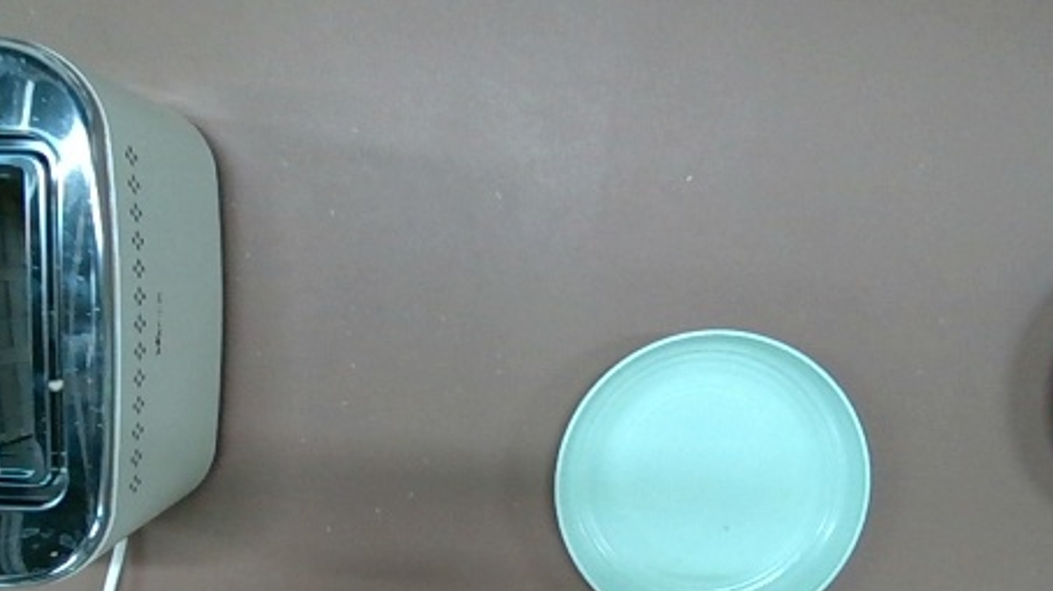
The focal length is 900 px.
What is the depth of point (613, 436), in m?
0.579
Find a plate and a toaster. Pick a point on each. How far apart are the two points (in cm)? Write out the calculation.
Plate: at (713, 464), depth ≈ 58.1 cm
Toaster: at (54, 198), depth ≈ 39.0 cm
Difference in the image plane ≈ 35.9 cm
Depth difference = 58.1 − 39.0 = 19.1 cm
Total distance = √(difference in the image plane² + depth difference²) = √(35.9² + 19.1²) = 40.7 cm
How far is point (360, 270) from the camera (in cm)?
57.4
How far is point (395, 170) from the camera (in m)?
0.566
